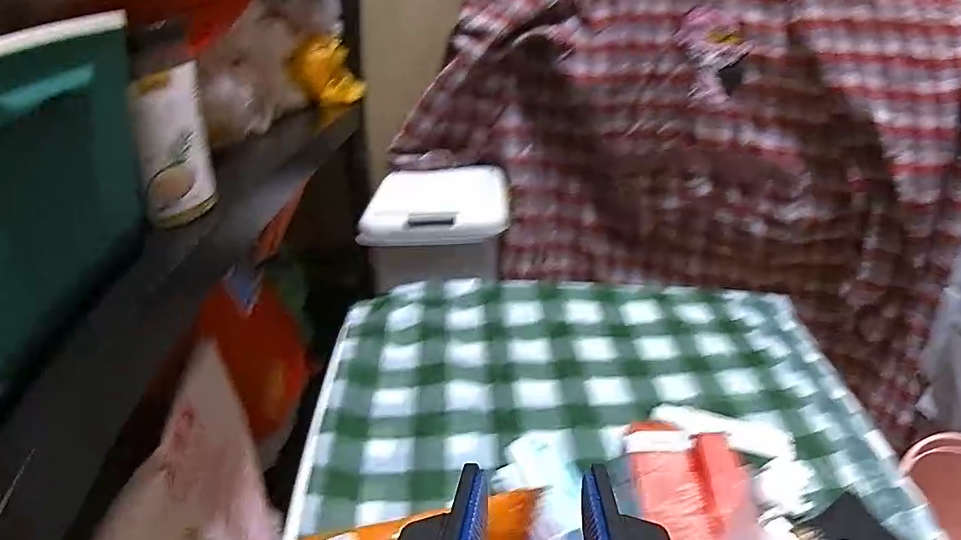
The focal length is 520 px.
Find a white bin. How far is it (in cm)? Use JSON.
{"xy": [440, 224], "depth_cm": 63.0}
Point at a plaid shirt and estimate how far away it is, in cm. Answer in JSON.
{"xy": [693, 109], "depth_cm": 68.7}
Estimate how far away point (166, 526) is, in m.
0.284
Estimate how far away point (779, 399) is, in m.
0.419
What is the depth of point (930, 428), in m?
0.567
